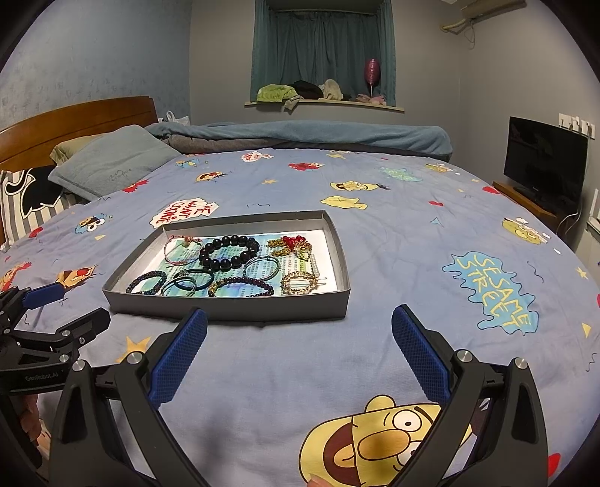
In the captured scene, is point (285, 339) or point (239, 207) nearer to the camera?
point (285, 339)

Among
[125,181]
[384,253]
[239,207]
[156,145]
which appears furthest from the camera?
[156,145]

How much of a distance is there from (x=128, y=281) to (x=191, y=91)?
259.1 centimetres

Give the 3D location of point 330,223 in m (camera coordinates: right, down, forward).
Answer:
(0.048, -0.032, 0.332)

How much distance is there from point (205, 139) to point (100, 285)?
3.730ft

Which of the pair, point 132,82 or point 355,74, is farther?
point 355,74

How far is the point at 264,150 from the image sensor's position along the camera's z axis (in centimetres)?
108.4

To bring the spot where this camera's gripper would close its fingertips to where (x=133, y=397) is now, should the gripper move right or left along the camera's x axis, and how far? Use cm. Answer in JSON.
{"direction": "left", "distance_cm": 4.8}

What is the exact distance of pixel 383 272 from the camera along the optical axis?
0.892 feet

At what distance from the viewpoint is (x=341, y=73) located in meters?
2.211

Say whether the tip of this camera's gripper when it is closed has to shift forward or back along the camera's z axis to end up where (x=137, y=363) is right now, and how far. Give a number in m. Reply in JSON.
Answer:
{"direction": "back", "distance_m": 0.073}

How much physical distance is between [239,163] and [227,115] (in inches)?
66.24

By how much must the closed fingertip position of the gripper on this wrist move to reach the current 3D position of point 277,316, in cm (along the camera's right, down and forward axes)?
(-2.0, 3.2, 8.3)

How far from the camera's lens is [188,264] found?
1.025 feet

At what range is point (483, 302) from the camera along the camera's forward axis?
208 millimetres

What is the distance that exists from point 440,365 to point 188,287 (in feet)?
0.917

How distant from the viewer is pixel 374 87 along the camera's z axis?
219.4cm

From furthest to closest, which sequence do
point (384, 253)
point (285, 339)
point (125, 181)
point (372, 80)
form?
1. point (372, 80)
2. point (125, 181)
3. point (384, 253)
4. point (285, 339)

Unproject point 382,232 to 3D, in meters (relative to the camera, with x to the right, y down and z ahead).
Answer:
(0.139, -0.021, 0.360)

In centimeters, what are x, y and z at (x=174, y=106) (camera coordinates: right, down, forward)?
(-120.2, -136.0, 172.0)

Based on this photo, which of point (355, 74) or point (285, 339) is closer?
point (285, 339)

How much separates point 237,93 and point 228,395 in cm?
253.6

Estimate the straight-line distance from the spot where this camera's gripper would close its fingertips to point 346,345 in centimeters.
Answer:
8.6

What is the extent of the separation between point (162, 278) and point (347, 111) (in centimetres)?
230.1

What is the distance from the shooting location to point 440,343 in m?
0.070

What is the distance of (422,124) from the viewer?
1.901 m

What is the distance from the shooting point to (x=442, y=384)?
0.055m
